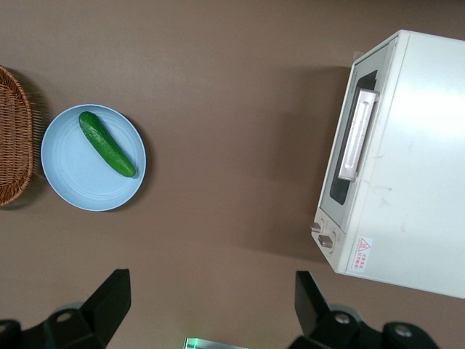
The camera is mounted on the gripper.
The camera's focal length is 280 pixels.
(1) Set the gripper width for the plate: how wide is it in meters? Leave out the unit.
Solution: 0.218
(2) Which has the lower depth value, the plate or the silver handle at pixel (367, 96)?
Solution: silver handle
